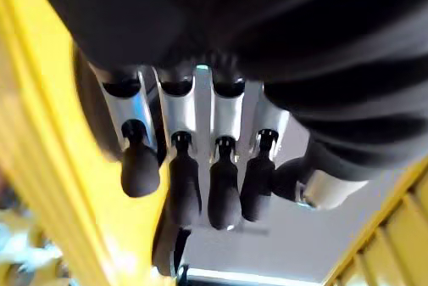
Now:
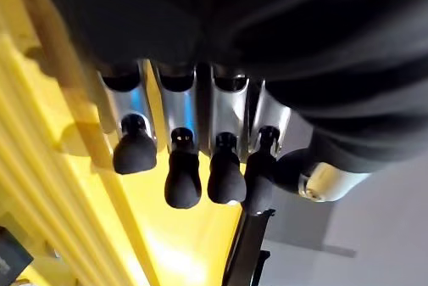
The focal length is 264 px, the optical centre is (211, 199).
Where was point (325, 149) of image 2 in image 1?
on the gripper
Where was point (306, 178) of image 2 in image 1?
on the gripper
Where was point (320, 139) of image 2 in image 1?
on the gripper
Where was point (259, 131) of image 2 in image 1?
on the gripper
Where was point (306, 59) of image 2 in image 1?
on the gripper
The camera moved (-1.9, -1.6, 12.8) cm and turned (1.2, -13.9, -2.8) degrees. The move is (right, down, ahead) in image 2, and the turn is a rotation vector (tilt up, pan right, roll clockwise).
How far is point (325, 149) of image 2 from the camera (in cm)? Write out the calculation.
In image 1: it moves with the camera, so can't triangulate
Depth ≈ 8.5 cm
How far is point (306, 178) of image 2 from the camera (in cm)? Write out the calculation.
In image 1: it moves with the camera, so can't triangulate
Depth ≈ 10.2 cm
